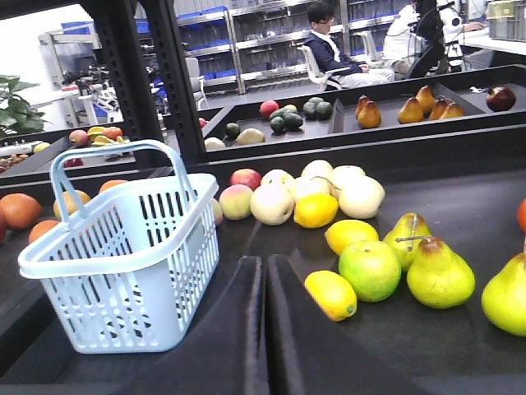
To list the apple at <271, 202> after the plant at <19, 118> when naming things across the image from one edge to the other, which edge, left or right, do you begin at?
Left
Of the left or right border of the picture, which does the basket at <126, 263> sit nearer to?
Left
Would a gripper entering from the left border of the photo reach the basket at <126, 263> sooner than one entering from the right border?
Yes
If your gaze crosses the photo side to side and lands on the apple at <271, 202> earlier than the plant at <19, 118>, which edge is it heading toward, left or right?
Left
